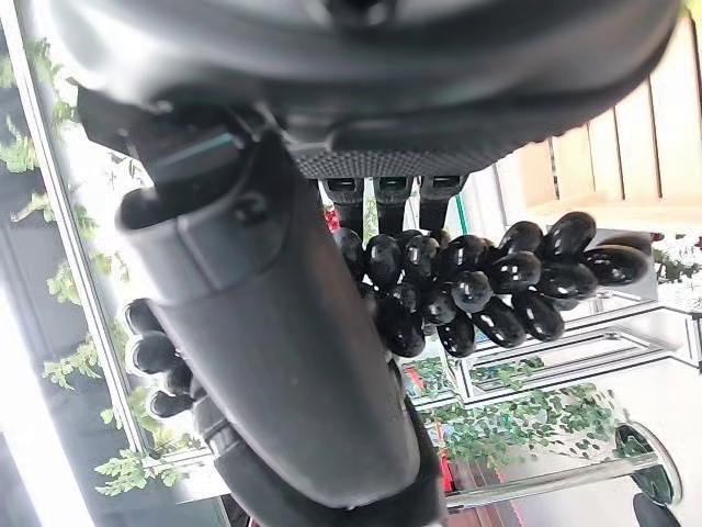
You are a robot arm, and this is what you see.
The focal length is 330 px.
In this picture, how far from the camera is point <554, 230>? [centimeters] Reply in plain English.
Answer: Point <554, 230> sits 13.0 cm from the camera.
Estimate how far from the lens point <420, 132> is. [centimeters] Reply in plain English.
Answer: Looking through the camera, point <420, 132> is about 6.3 cm away.
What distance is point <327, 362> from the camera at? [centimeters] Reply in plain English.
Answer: Seen from the camera, point <327, 362> lies at a depth of 7.9 cm.
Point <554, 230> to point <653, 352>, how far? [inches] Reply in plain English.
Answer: The 3D distance between point <554, 230> and point <653, 352> comes to 47.4 in.
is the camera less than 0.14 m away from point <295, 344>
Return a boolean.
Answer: True
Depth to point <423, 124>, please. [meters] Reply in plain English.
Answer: From where the picture was taken, point <423, 124> is about 0.061 m away.
